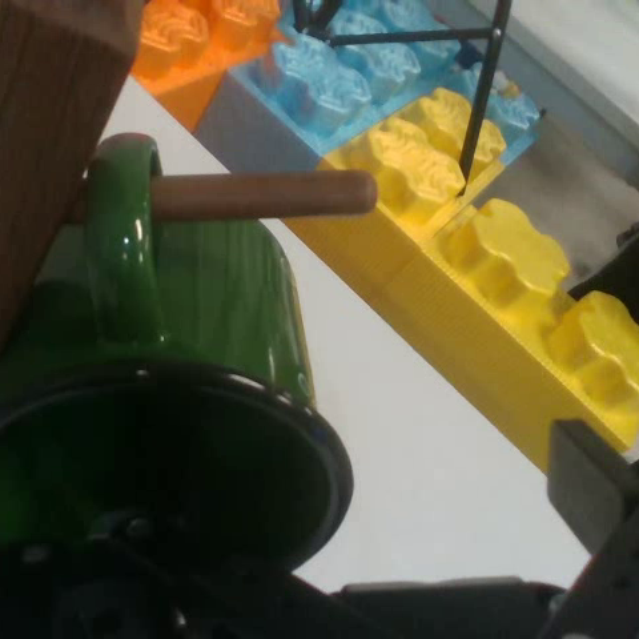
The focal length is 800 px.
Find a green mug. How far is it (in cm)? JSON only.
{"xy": [184, 316], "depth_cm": 16.7}
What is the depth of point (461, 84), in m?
1.15
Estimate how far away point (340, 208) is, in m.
0.16
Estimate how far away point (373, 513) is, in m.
0.51
